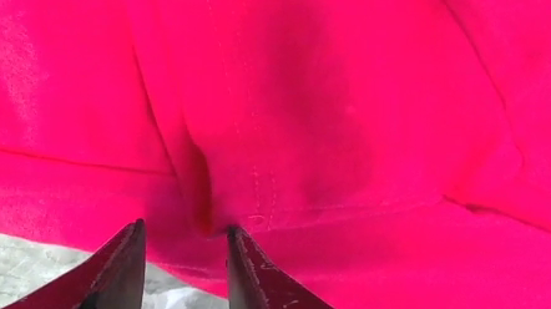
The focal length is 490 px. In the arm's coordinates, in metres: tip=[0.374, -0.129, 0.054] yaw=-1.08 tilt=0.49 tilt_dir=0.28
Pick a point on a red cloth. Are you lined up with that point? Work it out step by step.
Red cloth: at (349, 69)
Spot straight below the gripper: (181, 204)
Error right in the image ~ 0.054 m
Error up in the image ~ 0.046 m
Image right, in the arm's axes = (cos(yaw), sin(yaw)) = (cos(-1.08), sin(-1.08)) = (0.471, -0.882)
Image up, in the arm's axes = (-sin(yaw), cos(yaw)) = (0.882, 0.471)
Move = error right * image right + error up * image up = 0.054 * (0.471, -0.882) + 0.046 * (0.882, 0.471) = (0.066, -0.026) m
Target = tip + move = (0.374, -0.129) + (0.066, -0.026) = (0.440, -0.155) m
Distance to move = sqrt(0.066**2 + (-0.026)**2) = 0.071 m
Lined up (within 0.02 m)? 0.071 >= 0.02, so no
